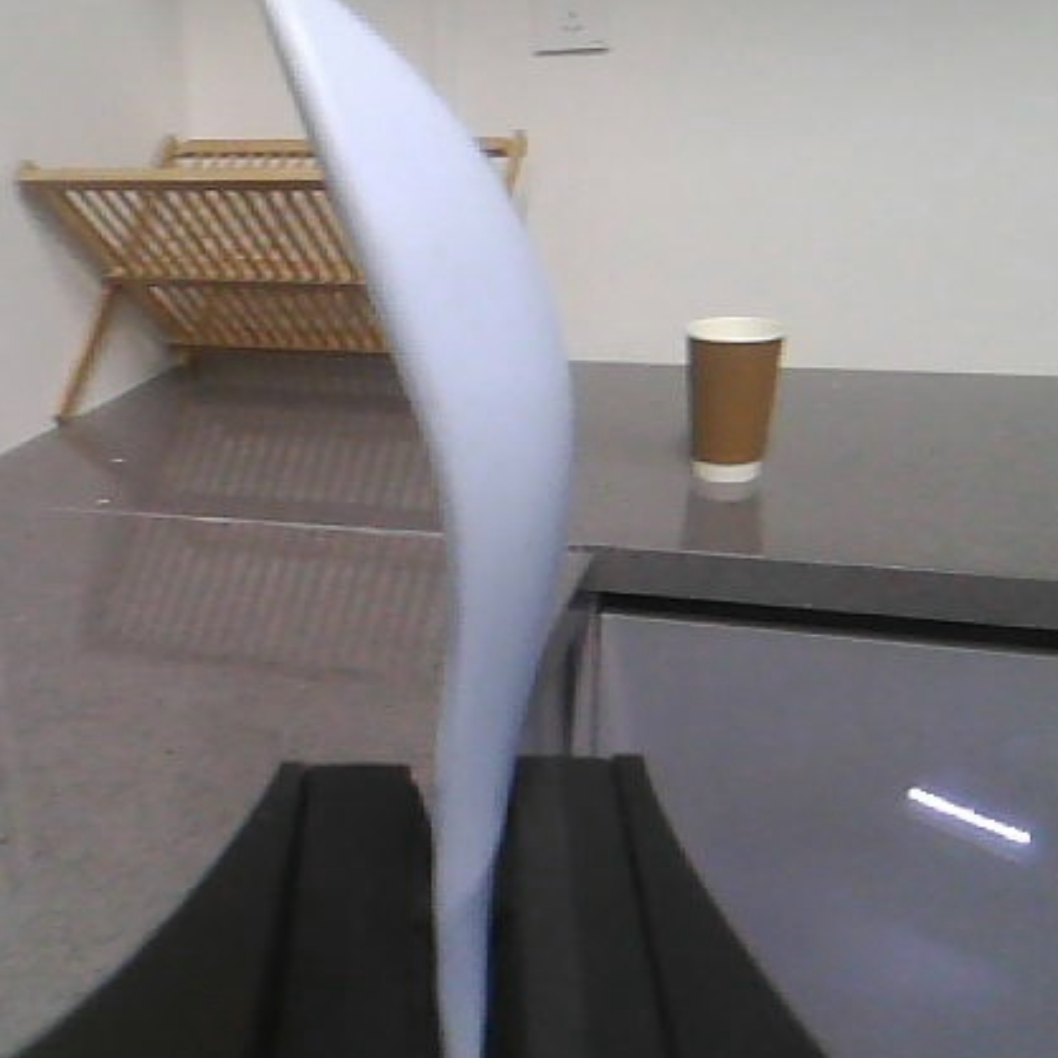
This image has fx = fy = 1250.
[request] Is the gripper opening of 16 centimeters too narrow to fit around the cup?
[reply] No
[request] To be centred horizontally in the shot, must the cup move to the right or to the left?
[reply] Left
